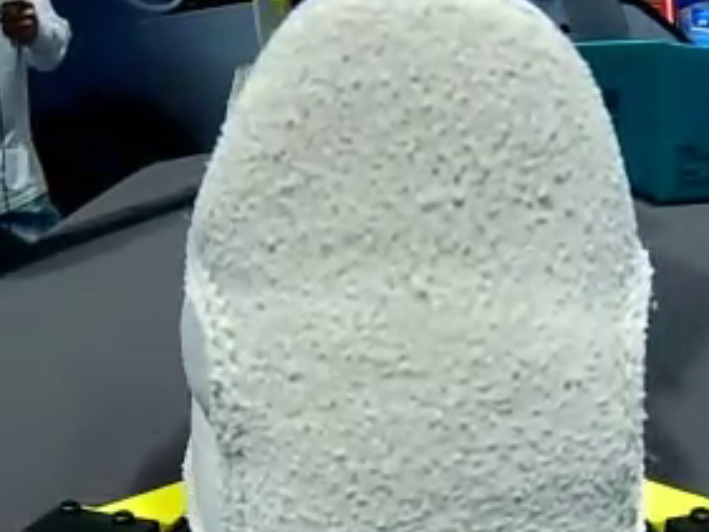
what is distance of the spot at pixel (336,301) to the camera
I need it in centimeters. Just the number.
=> 6
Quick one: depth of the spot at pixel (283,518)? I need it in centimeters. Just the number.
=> 6
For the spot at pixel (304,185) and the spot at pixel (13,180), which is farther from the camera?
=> spot at pixel (13,180)
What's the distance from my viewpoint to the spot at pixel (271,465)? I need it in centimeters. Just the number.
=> 6
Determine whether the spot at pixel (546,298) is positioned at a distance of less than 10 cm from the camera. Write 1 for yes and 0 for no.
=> 1
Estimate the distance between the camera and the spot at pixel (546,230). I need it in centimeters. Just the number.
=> 6
